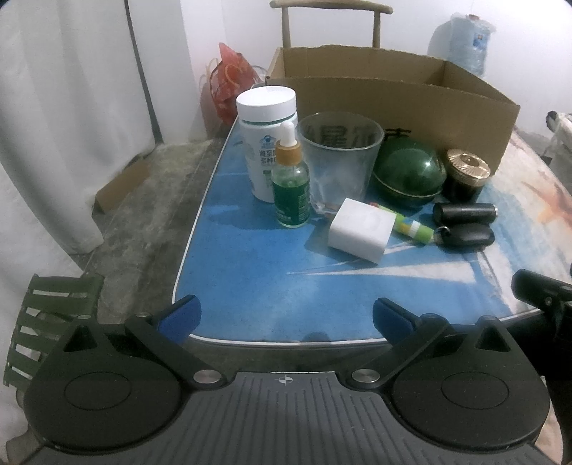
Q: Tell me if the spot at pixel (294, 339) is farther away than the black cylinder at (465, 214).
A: nope
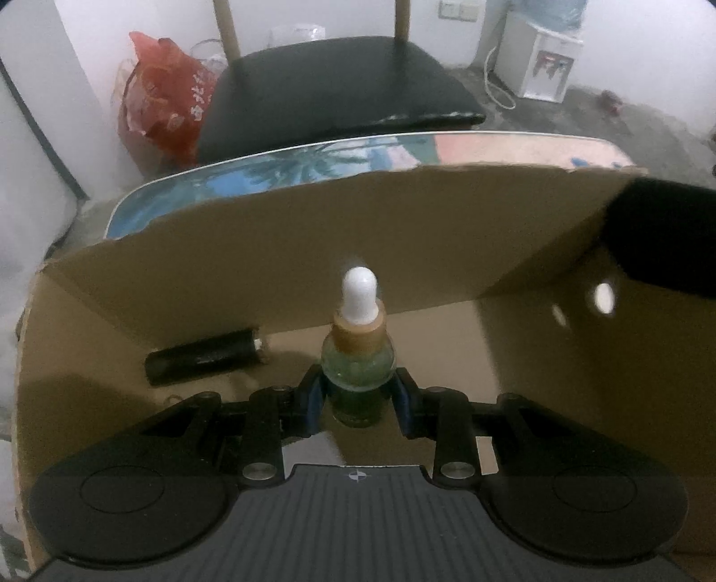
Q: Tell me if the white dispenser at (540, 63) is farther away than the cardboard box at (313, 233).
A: yep
